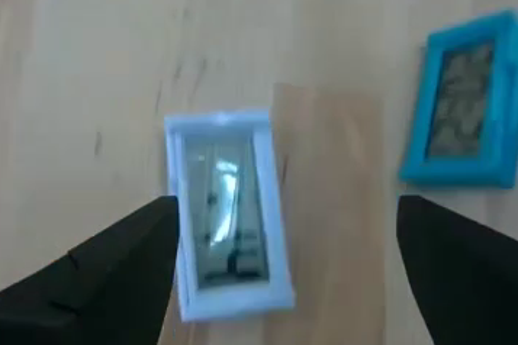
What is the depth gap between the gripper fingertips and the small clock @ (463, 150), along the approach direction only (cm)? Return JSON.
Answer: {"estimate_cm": 4.8}
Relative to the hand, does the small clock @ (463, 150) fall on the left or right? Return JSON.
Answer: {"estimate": "right"}
